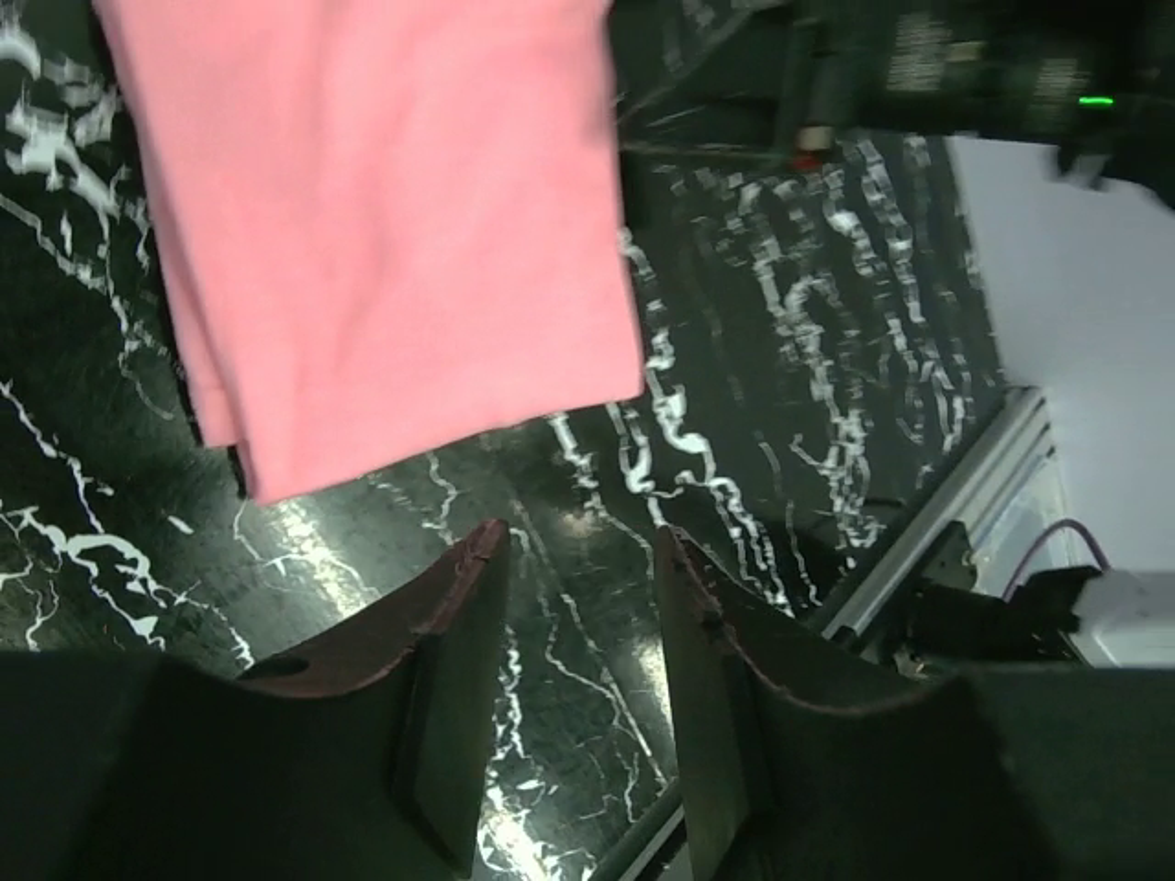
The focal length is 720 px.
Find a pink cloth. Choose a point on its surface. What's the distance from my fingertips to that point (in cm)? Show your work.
Where the fingertips would meet: at (581, 540), depth ≈ 14.9 cm
Pink cloth: at (380, 175), depth ≈ 28.8 cm
Forward = object depth − fingertip depth = 28.8 − 14.9 = 13.9 cm
Right of the fingertips ≈ -8.3 cm
Down from the fingertips ≈ -12.9 cm
Distance = √(forward² + right² + down²) = √(13.9² + (-8.3)² + (-12.9)²) = 20.7 cm
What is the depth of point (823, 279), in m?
0.511
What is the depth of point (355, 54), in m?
0.281
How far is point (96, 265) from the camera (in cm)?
25.6
